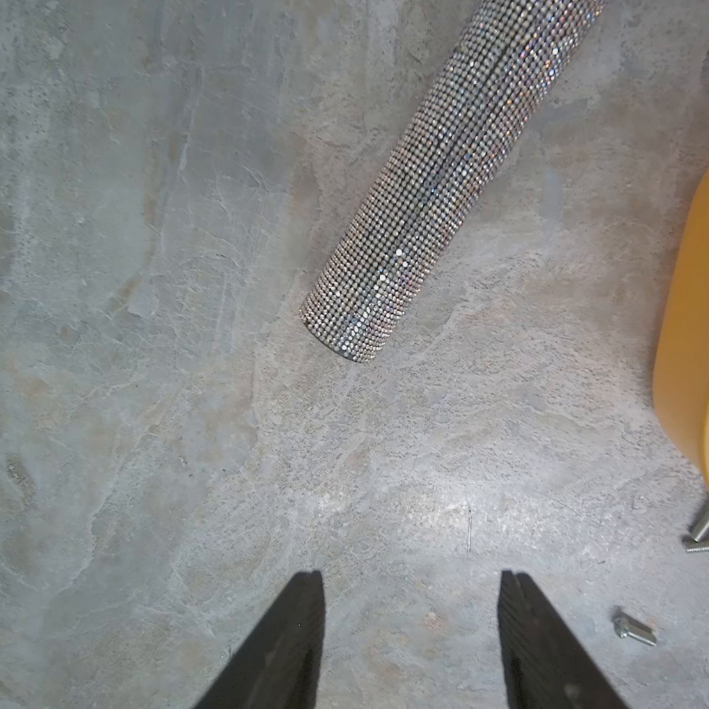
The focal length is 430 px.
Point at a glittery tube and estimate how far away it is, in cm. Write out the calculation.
Position in the image: (454, 162)
Opposite edges: (421, 103), (505, 158)
Size in the image = √((505 − 421)² + (158 − 103)²) = 100 px
Physical size ≈ 3.6 cm
Depth = focal length × physical size / size in the image = 430 × 3.6 / 100 = 15.5 cm
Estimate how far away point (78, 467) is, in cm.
22.9
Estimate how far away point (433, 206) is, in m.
0.161
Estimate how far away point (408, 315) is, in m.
0.205
